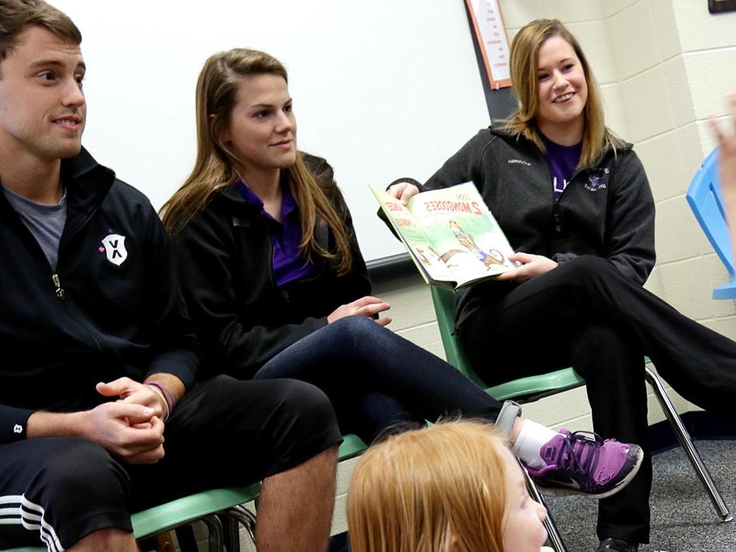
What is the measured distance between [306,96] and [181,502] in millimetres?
1520

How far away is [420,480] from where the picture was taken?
1169 millimetres

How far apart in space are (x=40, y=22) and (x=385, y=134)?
1256mm

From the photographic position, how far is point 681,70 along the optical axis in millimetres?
3022

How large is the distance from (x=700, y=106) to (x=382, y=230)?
3.63ft

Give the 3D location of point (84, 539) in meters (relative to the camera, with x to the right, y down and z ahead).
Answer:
(-0.40, 0.38, 1.47)

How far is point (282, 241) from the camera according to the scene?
2.18 m

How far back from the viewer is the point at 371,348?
1894 mm

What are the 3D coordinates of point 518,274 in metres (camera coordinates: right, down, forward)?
(0.33, 0.00, 2.13)

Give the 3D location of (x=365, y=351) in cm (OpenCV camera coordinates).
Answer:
(0, 15, 190)

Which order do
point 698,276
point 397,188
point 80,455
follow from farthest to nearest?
point 698,276 → point 397,188 → point 80,455

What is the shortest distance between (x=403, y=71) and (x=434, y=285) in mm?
1011

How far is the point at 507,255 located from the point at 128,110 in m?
1.13

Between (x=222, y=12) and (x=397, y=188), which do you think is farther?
(x=222, y=12)

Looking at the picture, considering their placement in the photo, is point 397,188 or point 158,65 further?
point 158,65

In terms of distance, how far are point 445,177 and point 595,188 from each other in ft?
1.26

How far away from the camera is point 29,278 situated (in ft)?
5.81

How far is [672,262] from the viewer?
3.25 meters

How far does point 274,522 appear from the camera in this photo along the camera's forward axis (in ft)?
5.40

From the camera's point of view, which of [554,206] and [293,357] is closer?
[293,357]

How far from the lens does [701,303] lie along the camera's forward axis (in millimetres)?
3193

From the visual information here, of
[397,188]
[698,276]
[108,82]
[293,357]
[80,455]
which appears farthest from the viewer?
[698,276]

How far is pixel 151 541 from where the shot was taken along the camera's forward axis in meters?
2.39
